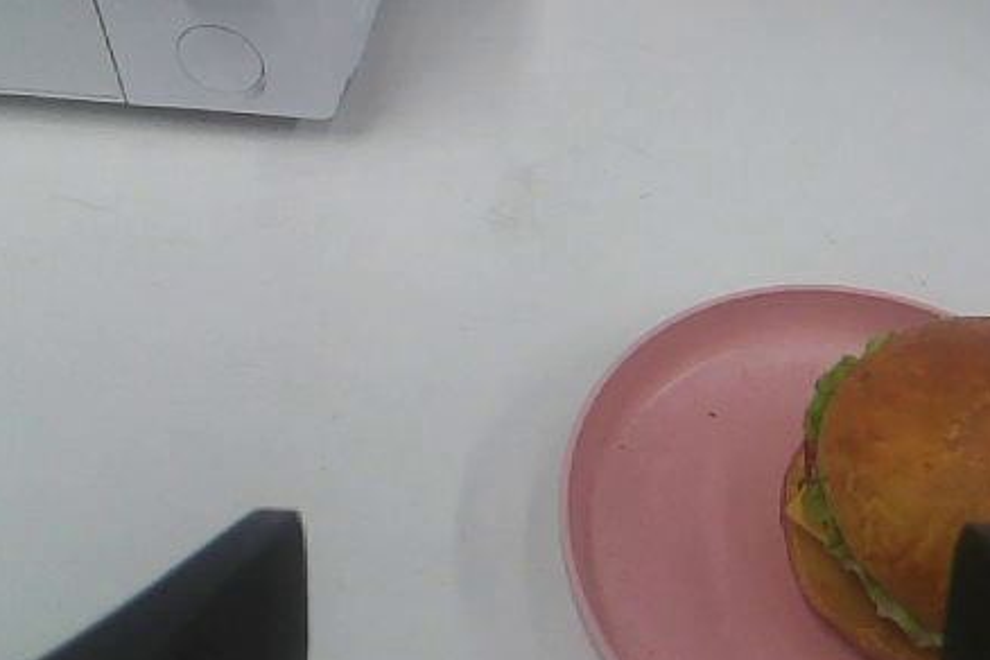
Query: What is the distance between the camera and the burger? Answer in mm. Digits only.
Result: 308
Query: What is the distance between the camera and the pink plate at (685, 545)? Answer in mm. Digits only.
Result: 387
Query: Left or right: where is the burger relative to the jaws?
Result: right
